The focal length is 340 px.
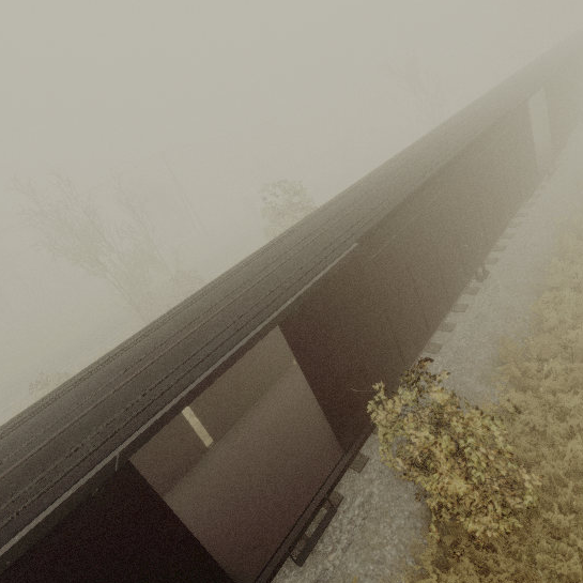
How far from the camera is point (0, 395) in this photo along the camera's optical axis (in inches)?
966

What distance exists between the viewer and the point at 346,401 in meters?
6.93

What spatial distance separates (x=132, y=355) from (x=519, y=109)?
15.8m

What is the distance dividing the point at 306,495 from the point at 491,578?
10.5 feet

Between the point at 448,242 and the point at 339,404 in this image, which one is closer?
the point at 339,404

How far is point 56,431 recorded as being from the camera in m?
4.72

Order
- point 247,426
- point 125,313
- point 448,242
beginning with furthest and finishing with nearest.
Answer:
point 125,313 → point 448,242 → point 247,426

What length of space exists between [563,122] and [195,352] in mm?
21882

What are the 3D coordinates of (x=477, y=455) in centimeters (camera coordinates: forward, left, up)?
(502, -269, -236)

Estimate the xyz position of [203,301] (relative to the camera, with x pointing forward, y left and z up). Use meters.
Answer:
(6.80, 1.74, -0.18)

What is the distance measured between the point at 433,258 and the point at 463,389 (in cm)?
348

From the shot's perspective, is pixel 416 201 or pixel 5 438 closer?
pixel 5 438

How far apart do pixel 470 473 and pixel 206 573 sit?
4.20 metres

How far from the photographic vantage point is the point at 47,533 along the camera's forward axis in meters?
3.81

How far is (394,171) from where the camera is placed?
9.88 meters

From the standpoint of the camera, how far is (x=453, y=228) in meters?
9.74

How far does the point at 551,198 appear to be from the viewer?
51.5 ft

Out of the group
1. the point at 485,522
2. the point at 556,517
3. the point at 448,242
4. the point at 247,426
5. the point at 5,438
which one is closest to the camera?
the point at 5,438

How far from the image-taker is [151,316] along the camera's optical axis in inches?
922

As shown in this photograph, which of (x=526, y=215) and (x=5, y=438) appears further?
(x=526, y=215)
